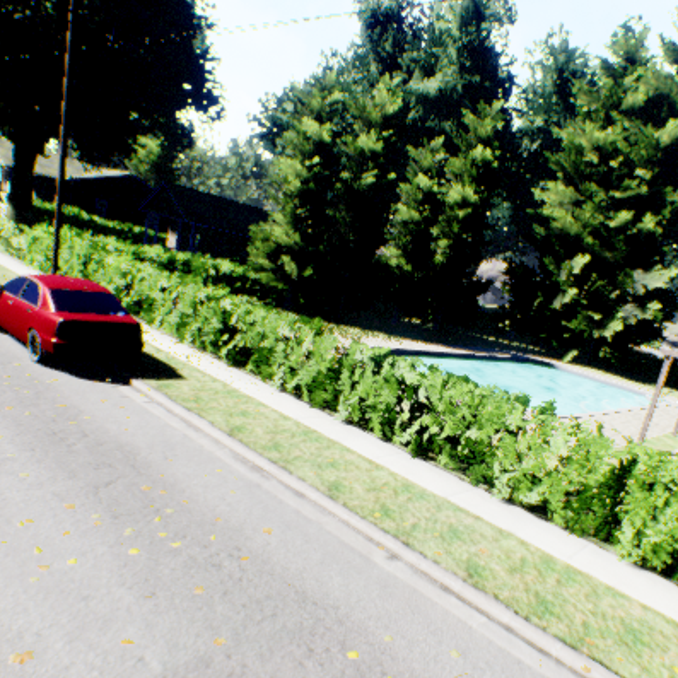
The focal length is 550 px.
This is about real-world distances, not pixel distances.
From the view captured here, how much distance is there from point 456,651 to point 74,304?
10.6 m

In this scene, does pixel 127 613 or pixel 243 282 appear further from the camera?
pixel 243 282

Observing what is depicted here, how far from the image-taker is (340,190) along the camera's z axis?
1358 inches

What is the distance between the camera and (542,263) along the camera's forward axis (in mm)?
44903

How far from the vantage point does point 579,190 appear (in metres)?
42.1

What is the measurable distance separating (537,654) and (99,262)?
66.2 feet

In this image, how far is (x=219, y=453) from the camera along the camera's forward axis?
9283 millimetres

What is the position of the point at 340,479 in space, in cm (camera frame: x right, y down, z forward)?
(5, 232, 880)

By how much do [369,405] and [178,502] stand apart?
6.14 m

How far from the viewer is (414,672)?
4.70 m

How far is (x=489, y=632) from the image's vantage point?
5469 millimetres

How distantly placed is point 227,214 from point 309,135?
44.9 feet

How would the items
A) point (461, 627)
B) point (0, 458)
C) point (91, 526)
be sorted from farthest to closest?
point (0, 458) → point (91, 526) → point (461, 627)

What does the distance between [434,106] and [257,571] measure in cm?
4372

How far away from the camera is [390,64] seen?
1979 inches

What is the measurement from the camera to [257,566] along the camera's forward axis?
240 inches

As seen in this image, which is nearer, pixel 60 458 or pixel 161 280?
pixel 60 458

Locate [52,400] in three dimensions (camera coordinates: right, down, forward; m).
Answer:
(-4.94, 1.17, 10.31)

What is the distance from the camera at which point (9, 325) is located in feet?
44.4

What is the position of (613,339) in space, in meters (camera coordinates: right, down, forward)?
(20.91, 0.02, 39.43)

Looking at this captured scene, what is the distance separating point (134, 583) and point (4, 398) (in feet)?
19.2

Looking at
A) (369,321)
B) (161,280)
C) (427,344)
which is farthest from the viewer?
(369,321)

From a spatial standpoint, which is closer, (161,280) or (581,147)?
(161,280)
